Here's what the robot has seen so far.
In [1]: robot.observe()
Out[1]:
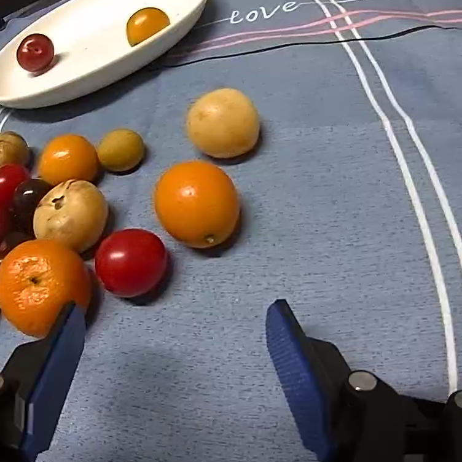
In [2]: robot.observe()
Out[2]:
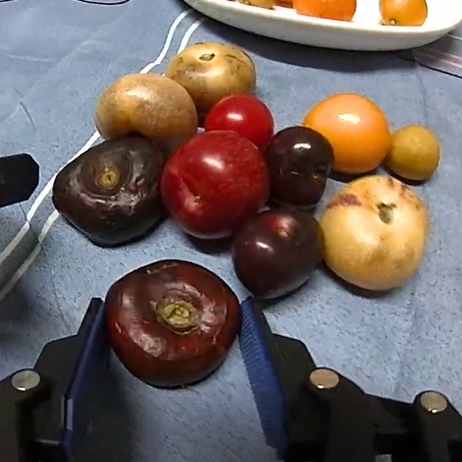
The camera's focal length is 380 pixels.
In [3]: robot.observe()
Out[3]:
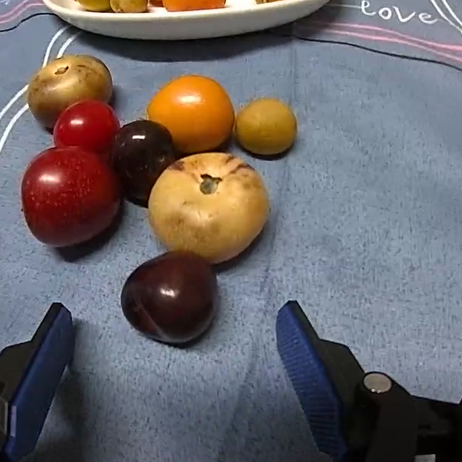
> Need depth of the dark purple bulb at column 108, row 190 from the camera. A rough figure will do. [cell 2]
Somewhere near 14 centimeters.
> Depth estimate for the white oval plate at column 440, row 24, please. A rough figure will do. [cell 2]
Close to 18 centimeters.
